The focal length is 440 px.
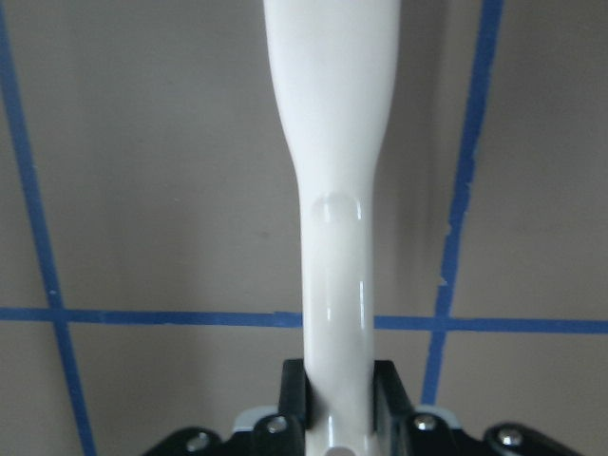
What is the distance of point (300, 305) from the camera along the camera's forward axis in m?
0.27

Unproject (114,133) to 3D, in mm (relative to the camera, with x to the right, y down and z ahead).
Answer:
(-104, -49, 234)

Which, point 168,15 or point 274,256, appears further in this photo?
point 274,256

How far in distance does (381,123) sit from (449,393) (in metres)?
0.21

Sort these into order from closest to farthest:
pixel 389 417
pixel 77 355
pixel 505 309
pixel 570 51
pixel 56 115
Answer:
pixel 389 417, pixel 570 51, pixel 56 115, pixel 505 309, pixel 77 355

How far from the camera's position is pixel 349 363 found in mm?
143

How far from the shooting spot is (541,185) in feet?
0.77

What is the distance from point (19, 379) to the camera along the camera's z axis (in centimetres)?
30.0

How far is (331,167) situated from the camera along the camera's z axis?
0.473 feet

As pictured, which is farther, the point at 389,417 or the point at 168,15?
the point at 168,15

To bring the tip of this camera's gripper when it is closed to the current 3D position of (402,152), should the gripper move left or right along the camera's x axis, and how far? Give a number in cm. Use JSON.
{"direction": "right", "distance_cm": 3.8}

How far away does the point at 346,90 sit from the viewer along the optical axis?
0.14 metres

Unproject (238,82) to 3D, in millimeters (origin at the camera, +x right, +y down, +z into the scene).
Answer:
(-36, -72, 221)

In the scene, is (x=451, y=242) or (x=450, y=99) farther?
(x=451, y=242)

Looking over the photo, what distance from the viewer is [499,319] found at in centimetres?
26.5

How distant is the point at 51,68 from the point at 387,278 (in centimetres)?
21.2

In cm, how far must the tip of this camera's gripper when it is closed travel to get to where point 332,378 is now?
2.0

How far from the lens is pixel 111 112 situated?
0.23m

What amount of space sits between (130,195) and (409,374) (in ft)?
0.67

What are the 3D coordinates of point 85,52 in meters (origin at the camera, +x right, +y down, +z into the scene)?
(-0.113, -0.086, 0.219)

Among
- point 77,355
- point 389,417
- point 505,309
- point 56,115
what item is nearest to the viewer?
point 389,417

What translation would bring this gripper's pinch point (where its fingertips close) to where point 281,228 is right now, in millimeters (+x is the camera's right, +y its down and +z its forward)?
(-27, -58, 89)

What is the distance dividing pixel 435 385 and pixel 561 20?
8.61 inches

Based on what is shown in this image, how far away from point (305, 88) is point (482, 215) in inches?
5.60

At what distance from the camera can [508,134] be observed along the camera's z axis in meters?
0.22

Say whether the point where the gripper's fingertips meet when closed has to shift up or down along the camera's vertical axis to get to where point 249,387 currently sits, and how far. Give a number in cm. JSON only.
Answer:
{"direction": "down", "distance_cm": 4.7}
